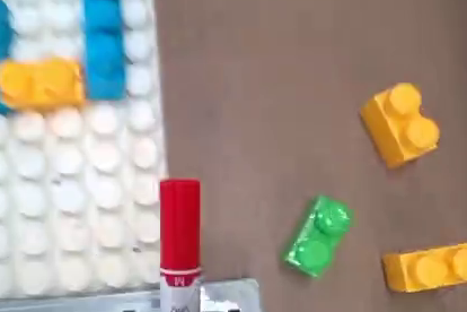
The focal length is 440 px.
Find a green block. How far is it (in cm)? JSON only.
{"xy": [326, 222], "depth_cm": 34.0}
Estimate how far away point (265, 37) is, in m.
0.421
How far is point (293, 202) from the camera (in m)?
0.398
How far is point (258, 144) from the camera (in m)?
0.405
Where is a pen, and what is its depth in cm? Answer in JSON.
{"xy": [178, 196], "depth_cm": 12.9}
